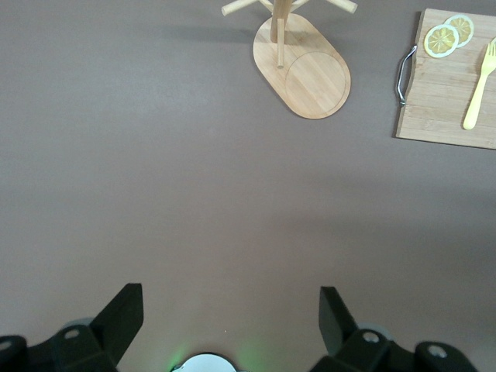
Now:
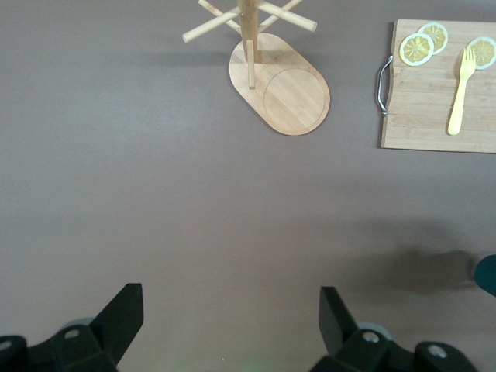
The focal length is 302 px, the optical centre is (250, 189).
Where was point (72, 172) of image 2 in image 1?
[89, 140]
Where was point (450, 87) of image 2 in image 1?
[470, 82]
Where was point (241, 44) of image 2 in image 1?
[268, 23]
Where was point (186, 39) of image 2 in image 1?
[225, 12]
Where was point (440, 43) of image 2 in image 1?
[465, 36]
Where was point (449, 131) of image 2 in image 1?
[464, 125]
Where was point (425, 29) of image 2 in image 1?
[451, 21]
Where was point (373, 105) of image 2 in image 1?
[392, 94]
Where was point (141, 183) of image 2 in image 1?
[157, 155]
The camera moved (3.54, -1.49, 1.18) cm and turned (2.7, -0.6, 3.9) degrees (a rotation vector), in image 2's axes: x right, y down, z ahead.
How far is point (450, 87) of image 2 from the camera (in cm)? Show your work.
In image 1: (470, 82)
Lens distortion: small
Without the rotation = (470, 82) rotated by (-2.7, 0.6, -3.9) degrees = (464, 82)
Shift in x = 464 - 450 = 14 px
Pixels from centre = 464 - 250 = 214 px
Depth = (focal length · move right - pixels from centre · move ahead) / shift = (302 · 3.54 - 214 · 1.18) / 14 = (1069.08 - 252.52) / 14 = 816.56 / 14 = 58.3 cm
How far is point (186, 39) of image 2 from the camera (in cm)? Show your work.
In image 1: (225, 12)
Lens distortion: small
Without the rotation = (225, 12) rotated by (-2.7, 0.6, -3.9) degrees = (218, 33)
Shift in x = 218 - 186 = 32 px
Pixels from centre = 218 - 250 = -32 px
Depth = (focal length · move right - pixels from centre · move ahead) / shift = (302 · 3.54 - (-32) · 1.18) / 32 = (1069.08 - (-37.76)) / 32 = 1106.84 / 32 = 34.6 cm
